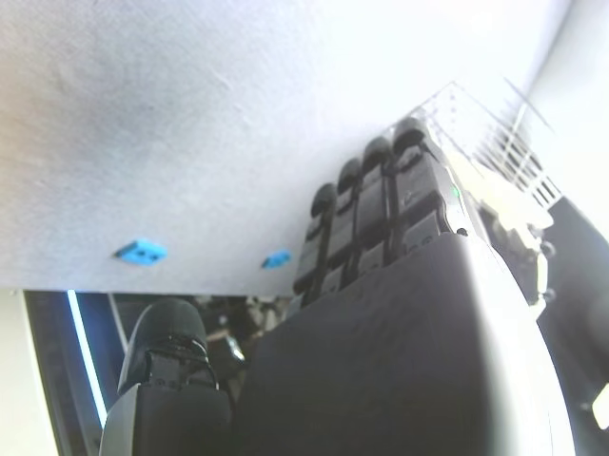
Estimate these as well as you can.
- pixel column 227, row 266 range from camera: 0.484 meters
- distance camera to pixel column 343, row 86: 0.267 meters
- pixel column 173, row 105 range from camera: 0.205 meters
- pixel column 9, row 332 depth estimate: 0.449 meters
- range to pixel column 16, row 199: 0.205 meters
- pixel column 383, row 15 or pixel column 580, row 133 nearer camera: pixel column 383, row 15
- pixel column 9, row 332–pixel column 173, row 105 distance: 0.495 meters
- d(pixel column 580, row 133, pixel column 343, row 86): 0.391 meters
